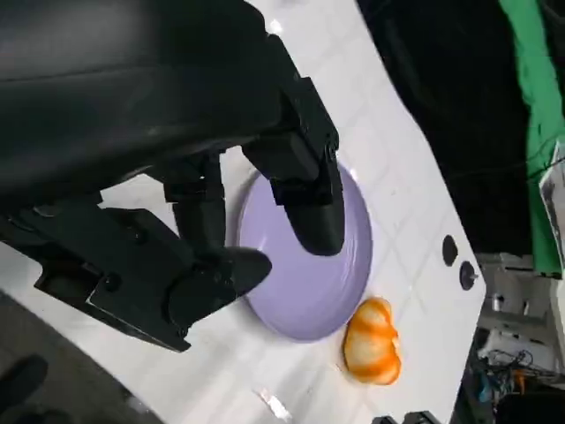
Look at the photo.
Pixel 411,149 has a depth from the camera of 55.8 cm.
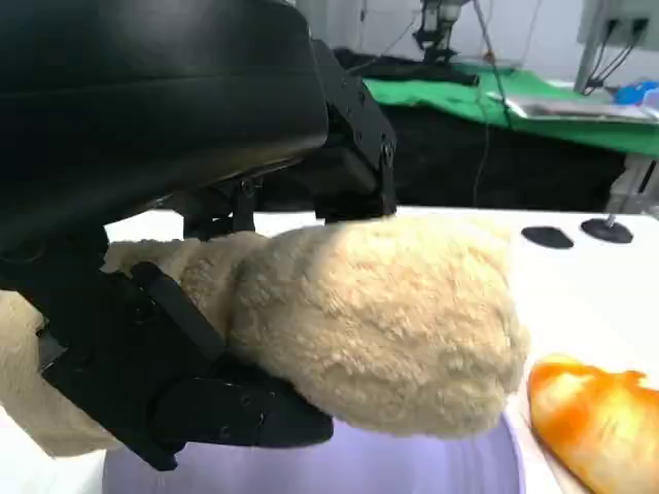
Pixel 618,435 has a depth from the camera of 19.0 cm.
